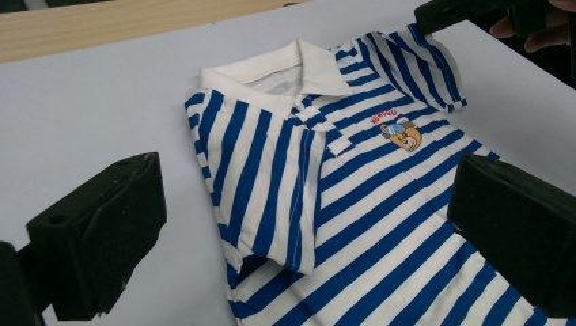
Depth of the point at (535, 216) from the viewer? A rough figure will do.
6 cm
Depth of the point at (546, 135) from the viewer? A rough figure will do.
32 cm
Depth of the point at (37, 309) from the viewer? A rough figure will do.
5 cm
Depth of the point at (169, 14) from the viewer? A rough figure will do.
33 cm
Depth of the point at (313, 162) from the viewer? A rough figure will do.
21 cm
